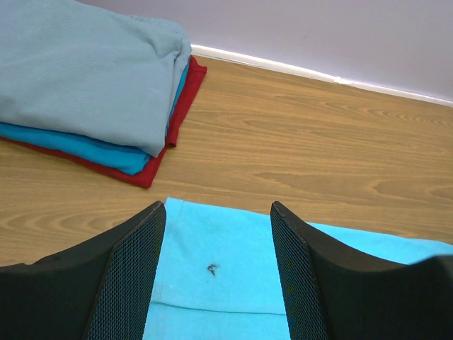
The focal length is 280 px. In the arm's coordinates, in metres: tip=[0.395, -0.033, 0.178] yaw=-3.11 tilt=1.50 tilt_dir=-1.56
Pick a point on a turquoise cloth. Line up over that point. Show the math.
Turquoise cloth: pixel (129, 159)
Where the gripper would land: (182, 282)
Offset right in the image: about -0.072 m
Offset up in the image: about 0.119 m
Image right, in the arm's axes = (cos(yaw), sin(yaw)) = (cos(-3.11), sin(-3.11)) = (-1.000, -0.032)
Image up, in the arm's axes = (-sin(yaw), cos(yaw)) = (0.032, -1.000)
Move = offset right * image right + offset up * image up = -0.072 * (-1.000, -0.032) + 0.119 * (0.032, -1.000) = (0.076, -0.117) m
New position = tip + move = (0.395, -0.033) + (0.076, -0.117) = (0.471, -0.150) m
Distance to move = sqrt(0.076^2 + (-0.117)^2) = 0.140 m
Already lined up (within 0.02 m)? 0.140 >= 0.02, so no
